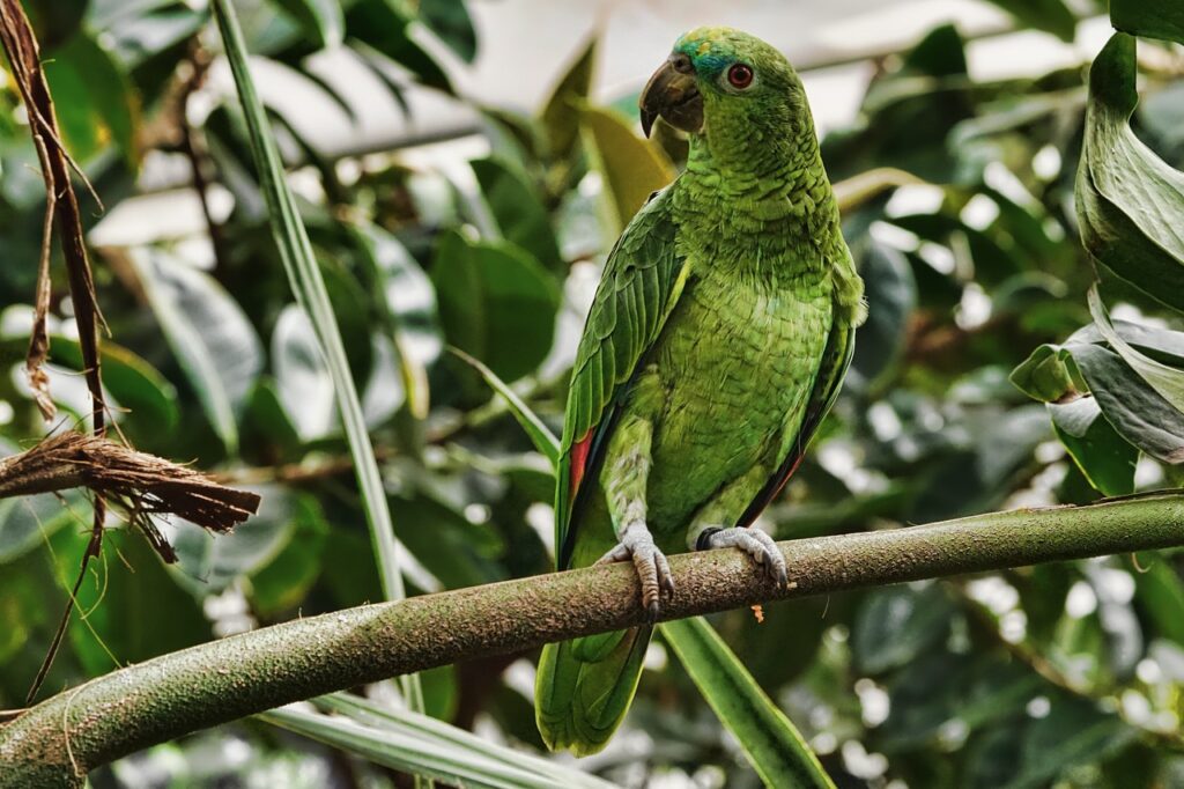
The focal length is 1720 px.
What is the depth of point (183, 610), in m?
1.159
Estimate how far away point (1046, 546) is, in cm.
64.4
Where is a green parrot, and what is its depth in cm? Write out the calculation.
Position in the image: (701, 359)
Opposite edges: (589, 750), (784, 57)
Size in the image = √((784 − 589)² + (750 − 57)²) = 720 px
True size ≈ 33.9 cm
Depth = focal length × true size / size in the image = 1720 × 33.9 / 720 = 81.0 cm
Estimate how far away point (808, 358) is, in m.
0.821
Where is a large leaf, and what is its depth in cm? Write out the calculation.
Position in the image: (204, 338)
Opposite edges: (154, 252), (237, 444)
Size in the image = √((237 − 154)² + (444 − 252)²) = 209 px
True size ≈ 14.2 cm
Depth = focal length × true size / size in the image = 1720 × 14.2 / 209 = 116.9 cm
